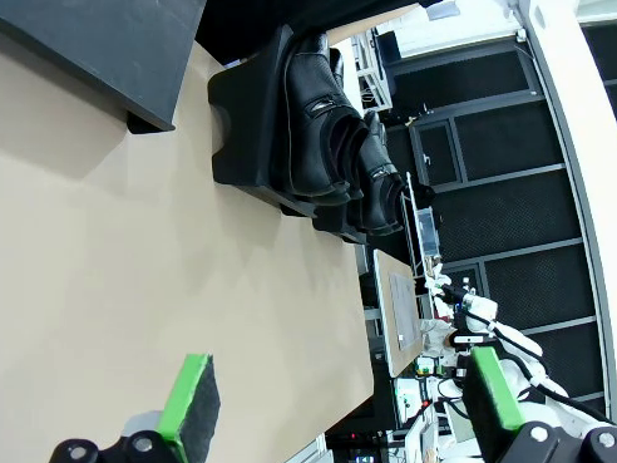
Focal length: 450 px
greater camera distance (the surface at <336, 291>, the surface at <616, 383>) = The surface at <616, 383>
the surface at <567, 43> z distance from camera = 4.04 meters
the surface at <58, 336> camera range = 0.31 meters
distance camera to the surface at <434, 251> = 4.74 meters
nearer of the surface at <43, 434> and the surface at <546, 29> = The surface at <43, 434>
